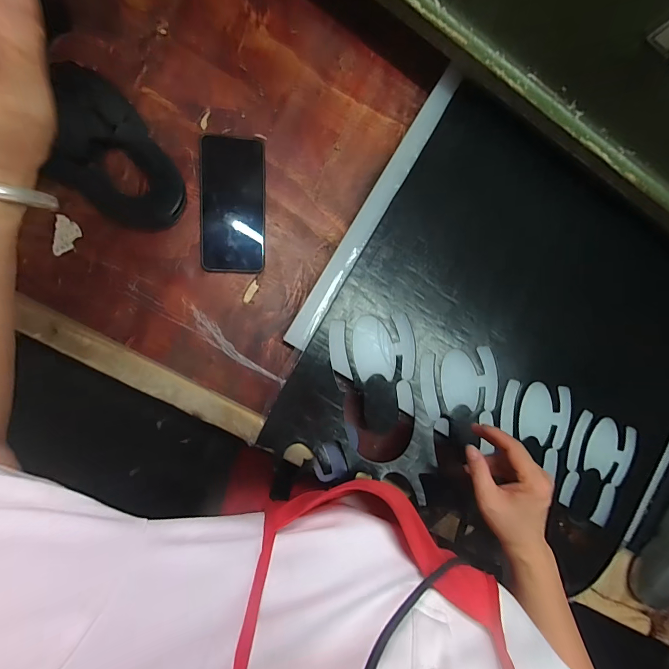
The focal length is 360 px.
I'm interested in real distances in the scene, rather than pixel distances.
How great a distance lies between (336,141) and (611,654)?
1918 mm

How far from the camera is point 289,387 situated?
0.44 m

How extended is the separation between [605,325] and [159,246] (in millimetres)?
670

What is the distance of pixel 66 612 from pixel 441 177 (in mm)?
519

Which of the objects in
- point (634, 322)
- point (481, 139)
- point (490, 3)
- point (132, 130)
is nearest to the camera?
point (490, 3)

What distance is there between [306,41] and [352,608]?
586 millimetres

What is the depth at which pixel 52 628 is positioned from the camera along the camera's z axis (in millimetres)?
163

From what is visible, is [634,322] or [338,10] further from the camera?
[634,322]

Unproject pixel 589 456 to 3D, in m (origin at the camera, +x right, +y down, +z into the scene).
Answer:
(0.365, 0.174, 0.515)

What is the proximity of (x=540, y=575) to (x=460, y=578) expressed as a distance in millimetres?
137

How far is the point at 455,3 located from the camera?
0.37 meters

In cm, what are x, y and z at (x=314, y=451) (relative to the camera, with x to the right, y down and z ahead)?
(-2.5, 14.4, 44.5)

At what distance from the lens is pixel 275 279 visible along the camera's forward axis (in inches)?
18.19

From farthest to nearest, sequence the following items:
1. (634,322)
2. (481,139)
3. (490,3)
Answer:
(634,322) → (481,139) → (490,3)

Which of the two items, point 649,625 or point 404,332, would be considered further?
point 649,625

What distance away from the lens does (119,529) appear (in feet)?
0.74

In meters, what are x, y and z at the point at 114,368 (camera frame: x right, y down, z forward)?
(-0.250, 0.038, 0.408)

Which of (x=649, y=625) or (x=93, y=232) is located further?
(x=649, y=625)

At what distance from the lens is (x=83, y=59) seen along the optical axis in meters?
0.40

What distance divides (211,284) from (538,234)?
1.509 ft

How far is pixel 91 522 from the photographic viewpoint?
221mm

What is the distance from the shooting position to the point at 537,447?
0.50 meters

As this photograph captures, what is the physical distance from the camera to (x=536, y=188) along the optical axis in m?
0.48
